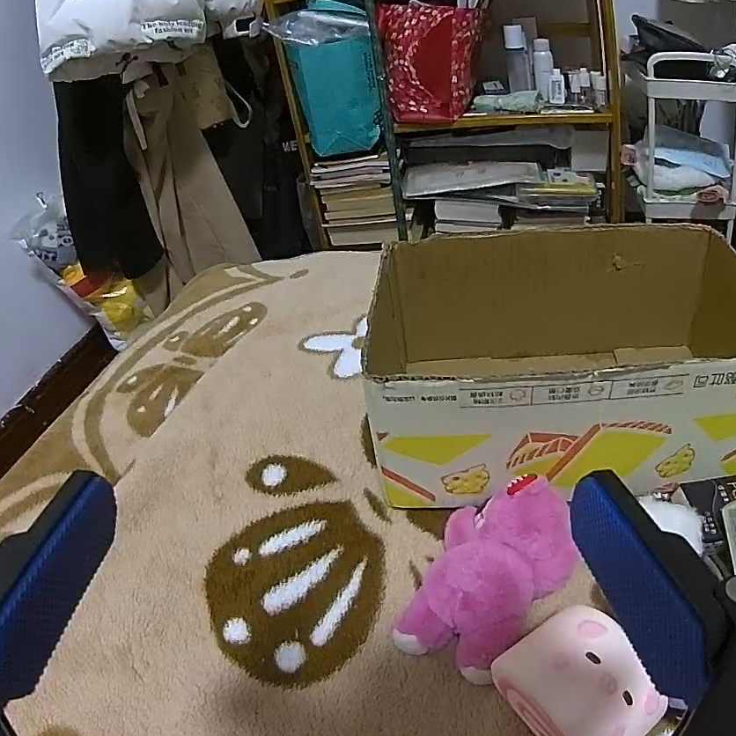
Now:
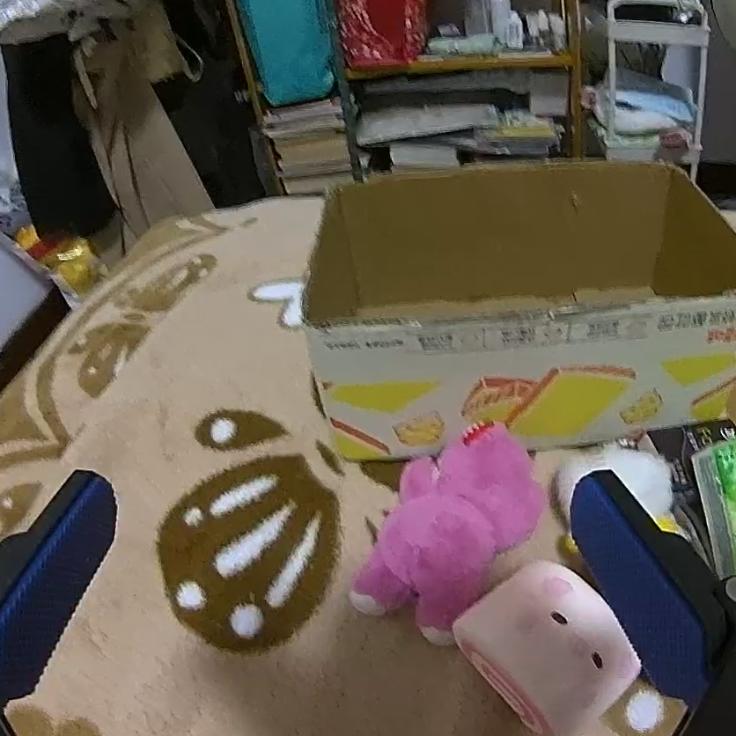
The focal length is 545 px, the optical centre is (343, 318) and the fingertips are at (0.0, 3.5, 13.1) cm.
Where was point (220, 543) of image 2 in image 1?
[268, 583]
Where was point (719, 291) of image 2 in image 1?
out of view
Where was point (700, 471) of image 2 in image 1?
[729, 522]
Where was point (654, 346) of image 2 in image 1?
[689, 403]
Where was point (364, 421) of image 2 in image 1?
[413, 471]
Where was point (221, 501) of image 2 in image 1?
[270, 542]
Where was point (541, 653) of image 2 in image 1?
[573, 690]
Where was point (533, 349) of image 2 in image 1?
[577, 406]
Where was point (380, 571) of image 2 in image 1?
[423, 613]
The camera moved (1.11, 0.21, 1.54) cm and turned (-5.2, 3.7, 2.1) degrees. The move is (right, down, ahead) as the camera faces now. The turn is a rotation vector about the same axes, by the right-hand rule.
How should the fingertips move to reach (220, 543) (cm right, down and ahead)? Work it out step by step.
Same point in image 1: (268, 583)
Lens distortion: too large to triangulate
Depth by eye ≈ 28.5 cm
Right of the camera ≈ -7.0 cm
Down from the camera ≈ 12.8 cm
Offset = (right, down, depth) − fingertips = (-7.0, 12.8, 28.5) − (0.0, 3.5, 13.1) = (-7.0, 9.3, 15.4) cm
Between the fingers? no
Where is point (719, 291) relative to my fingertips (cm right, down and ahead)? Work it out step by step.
Same point in image 1: out of view, so can't triangulate
Depth by eye ≈ 26.9 cm
Right of the camera ≈ 22.5 cm
Down from the camera ≈ -1.6 cm
Offset = (right, down, depth) − fingertips = (22.5, -1.6, 26.9) − (0.0, 3.5, 13.1) = (22.5, -5.1, 13.8) cm
Between the fingers? no
